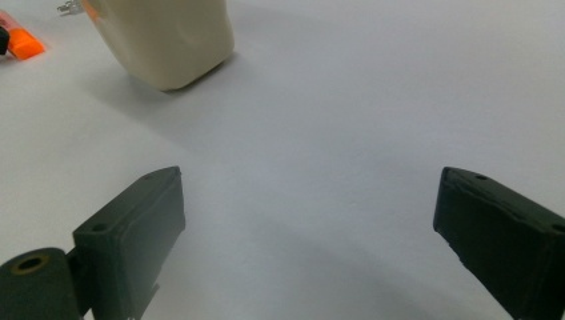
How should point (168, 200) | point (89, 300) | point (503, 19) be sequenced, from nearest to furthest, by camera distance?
point (89, 300)
point (168, 200)
point (503, 19)

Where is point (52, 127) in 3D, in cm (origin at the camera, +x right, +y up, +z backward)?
(-17.2, 2.4, -21.5)

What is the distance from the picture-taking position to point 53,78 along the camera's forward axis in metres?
0.26

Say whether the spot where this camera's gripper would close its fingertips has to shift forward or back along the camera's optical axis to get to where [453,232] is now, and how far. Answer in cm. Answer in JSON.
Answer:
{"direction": "back", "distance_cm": 2.6}

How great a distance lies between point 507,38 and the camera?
0.23 m

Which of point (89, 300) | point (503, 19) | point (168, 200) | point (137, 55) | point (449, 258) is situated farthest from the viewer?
point (503, 19)

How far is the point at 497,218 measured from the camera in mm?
69

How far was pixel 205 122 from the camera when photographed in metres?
0.20

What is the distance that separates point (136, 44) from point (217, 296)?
6.40 inches

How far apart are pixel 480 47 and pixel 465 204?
20.0cm

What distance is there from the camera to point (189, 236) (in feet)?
0.48

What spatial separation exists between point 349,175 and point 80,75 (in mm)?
251

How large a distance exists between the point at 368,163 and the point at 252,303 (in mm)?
94

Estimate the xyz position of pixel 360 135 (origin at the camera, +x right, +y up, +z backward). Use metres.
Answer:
(0.048, 0.015, -0.177)

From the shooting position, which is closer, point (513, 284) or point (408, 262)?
point (513, 284)

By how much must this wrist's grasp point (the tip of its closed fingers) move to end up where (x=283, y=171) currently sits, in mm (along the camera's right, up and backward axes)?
(-8, 0, -54)

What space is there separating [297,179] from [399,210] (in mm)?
55

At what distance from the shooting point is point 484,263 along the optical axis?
7.5cm

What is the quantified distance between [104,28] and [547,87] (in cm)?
29.6

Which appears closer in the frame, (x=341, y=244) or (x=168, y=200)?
(x=168, y=200)

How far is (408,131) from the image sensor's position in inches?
6.89

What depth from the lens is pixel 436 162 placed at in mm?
159

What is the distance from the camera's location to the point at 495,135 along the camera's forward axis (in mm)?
167

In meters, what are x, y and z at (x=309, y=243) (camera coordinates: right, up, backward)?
(0.013, -0.040, -0.138)

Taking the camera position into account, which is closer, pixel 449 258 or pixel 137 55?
pixel 449 258

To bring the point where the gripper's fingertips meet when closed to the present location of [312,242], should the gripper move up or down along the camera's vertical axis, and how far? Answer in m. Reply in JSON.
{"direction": "down", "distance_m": 0.033}

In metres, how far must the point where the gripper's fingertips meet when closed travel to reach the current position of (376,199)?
0.06
